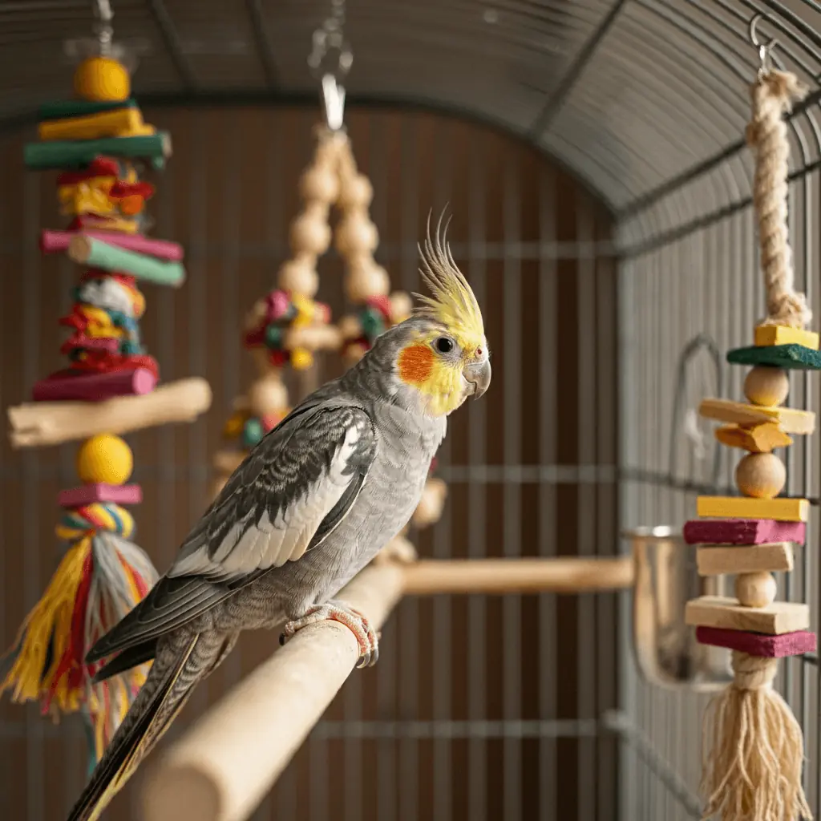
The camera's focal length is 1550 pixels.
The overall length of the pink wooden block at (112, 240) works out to 6.5 centimetres.
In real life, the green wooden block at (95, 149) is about 6.7 centimetres long.
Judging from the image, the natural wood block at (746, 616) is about 5.1 centimetres long.
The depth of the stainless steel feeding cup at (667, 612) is 78.2 centimetres.
